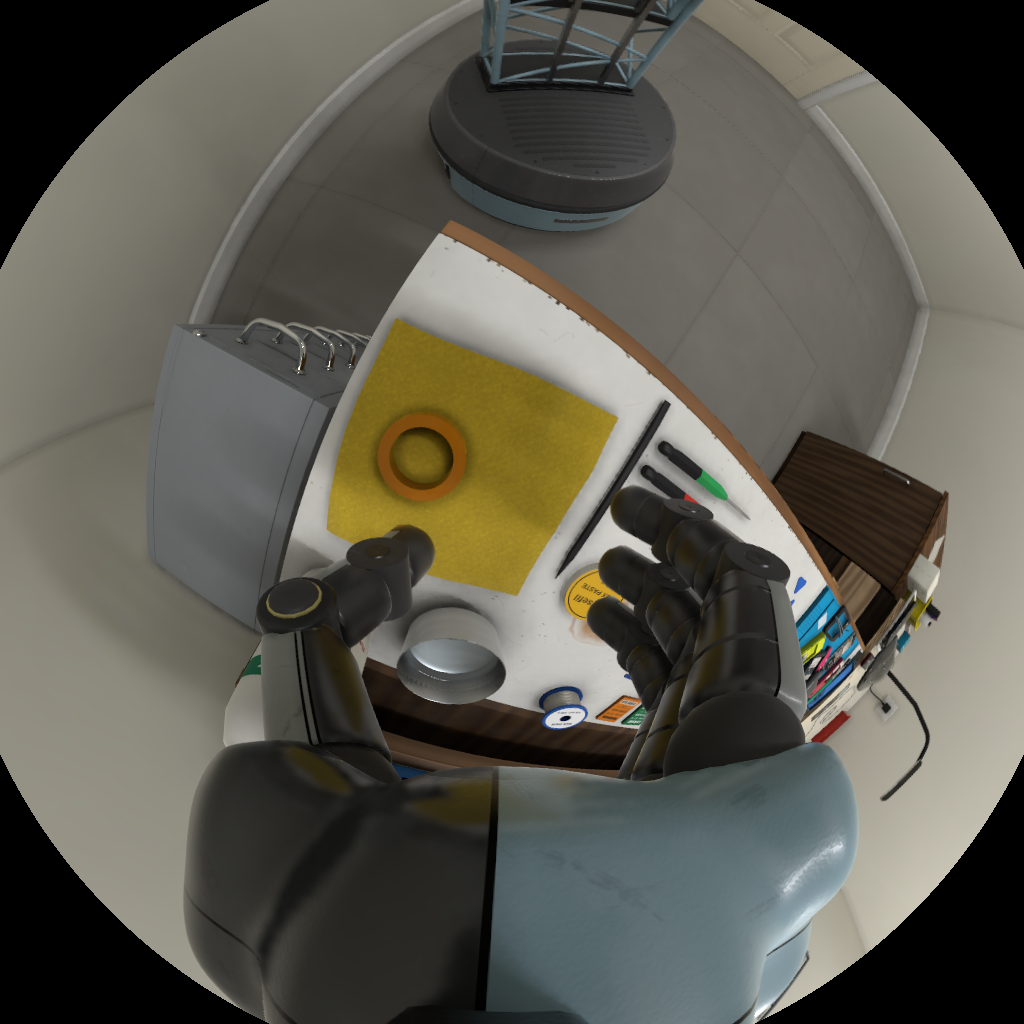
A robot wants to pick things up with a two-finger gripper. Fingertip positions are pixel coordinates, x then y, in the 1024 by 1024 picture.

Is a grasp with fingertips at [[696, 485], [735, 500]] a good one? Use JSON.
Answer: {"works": false, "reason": "too_narrow"}

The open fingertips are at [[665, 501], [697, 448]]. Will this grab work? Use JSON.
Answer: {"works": false, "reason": "blocked"}

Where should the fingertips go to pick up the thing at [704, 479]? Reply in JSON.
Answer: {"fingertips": [[702, 505], [717, 461]]}

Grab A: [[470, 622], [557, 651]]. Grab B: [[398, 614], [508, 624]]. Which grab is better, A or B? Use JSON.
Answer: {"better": "B", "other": "finger_hits_object"}

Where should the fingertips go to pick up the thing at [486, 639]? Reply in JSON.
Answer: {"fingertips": [[396, 615], [510, 622]]}

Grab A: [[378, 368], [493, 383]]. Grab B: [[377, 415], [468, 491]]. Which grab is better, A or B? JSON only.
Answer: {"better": "B", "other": "misses"}

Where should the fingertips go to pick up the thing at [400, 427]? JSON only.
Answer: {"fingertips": [[370, 426], [475, 484]]}

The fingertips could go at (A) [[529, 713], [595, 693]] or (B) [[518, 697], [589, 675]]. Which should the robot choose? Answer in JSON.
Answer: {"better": "A", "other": "slips"}

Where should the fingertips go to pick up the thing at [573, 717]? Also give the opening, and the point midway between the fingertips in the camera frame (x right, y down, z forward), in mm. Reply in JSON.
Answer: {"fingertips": [[530, 709], [592, 694]], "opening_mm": 68, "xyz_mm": [52, 202, 320]}

